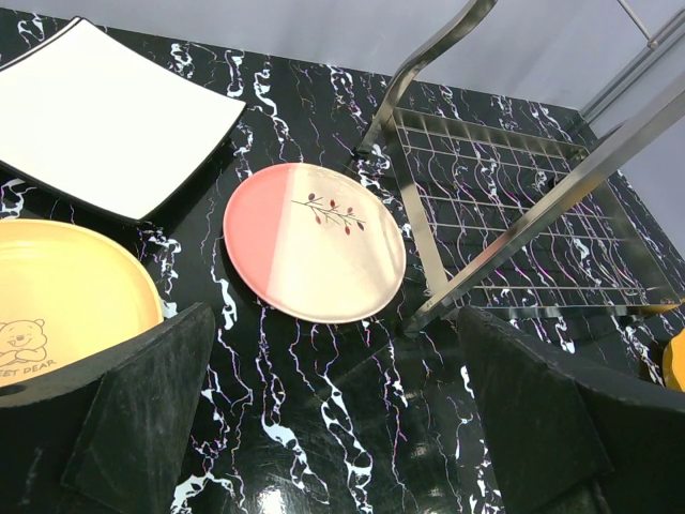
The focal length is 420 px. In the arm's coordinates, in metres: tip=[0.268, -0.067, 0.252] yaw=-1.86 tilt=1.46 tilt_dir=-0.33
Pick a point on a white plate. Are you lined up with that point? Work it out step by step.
White plate: pixel (105, 127)
Going straight down, the gripper lands at: (237, 440)
Offset right in the picture ≈ -0.179 m
Offset up in the picture ≈ 0.280 m
Picture right, in the arm's axes = (cos(yaw), sin(yaw)) = (cos(-1.86), sin(-1.86)) = (-0.285, -0.958)
Picture up, in the arm's axes = (-sin(yaw), cos(yaw)) = (0.958, -0.285)
Move = offset right × picture right + offset up × picture up = -0.179 × (-0.285, -0.958) + 0.280 × (0.958, -0.285) = (0.319, 0.092) m
Goal = tip + move = (0.268, -0.067) + (0.319, 0.092) = (0.587, 0.025) m
Distance to move = √(0.319² + 0.092²) = 0.332 m
Lined up (within 0.02 m)? 0.332 ≥ 0.02, so no
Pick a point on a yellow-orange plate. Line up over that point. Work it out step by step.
Yellow-orange plate: pixel (77, 295)
Going straight down, the gripper lands at: (237, 440)
Offset right in the picture ≈ -0.149 m
Offset up in the picture ≈ 0.100 m
Picture right, in the arm's axes = (cos(yaw), sin(yaw)) = (cos(-1.86), sin(-1.86)) = (-0.285, -0.958)
Picture up, in the arm's axes = (-sin(yaw), cos(yaw)) = (0.958, -0.285)
Move = offset right × picture right + offset up × picture up = -0.149 × (-0.285, -0.958) + 0.100 × (0.958, -0.285) = (0.138, 0.114) m
Goal = tip + move = (0.268, -0.067) + (0.138, 0.114) = (0.406, 0.047) m
Distance to move = √(0.138² + 0.114²) = 0.179 m
Lined up to begin with (within 0.02 m)? 0.179 ≥ 0.02, so no
